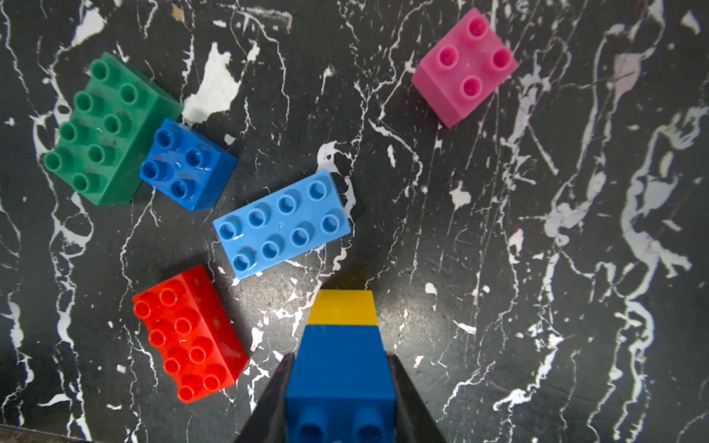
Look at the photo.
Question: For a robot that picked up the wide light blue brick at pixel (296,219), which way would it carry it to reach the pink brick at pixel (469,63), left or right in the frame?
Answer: right

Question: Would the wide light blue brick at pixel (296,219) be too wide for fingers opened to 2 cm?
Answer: yes

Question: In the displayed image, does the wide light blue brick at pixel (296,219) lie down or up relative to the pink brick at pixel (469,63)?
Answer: down

